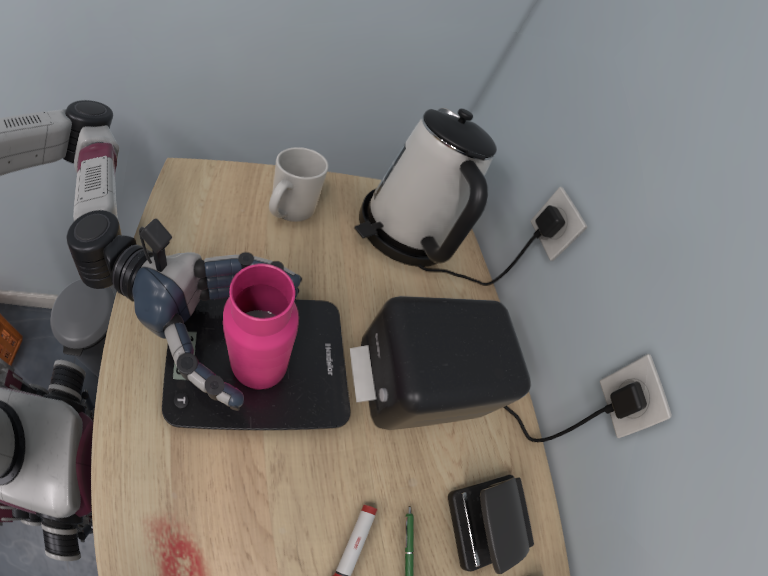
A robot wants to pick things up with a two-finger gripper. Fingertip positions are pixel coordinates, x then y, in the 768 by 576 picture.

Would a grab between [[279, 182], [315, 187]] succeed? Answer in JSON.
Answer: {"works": false, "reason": "too_narrow"}

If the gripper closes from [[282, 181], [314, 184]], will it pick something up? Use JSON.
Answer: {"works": false, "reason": "too_narrow"}

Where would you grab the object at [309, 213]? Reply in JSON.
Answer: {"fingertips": [[269, 179], [327, 187]]}

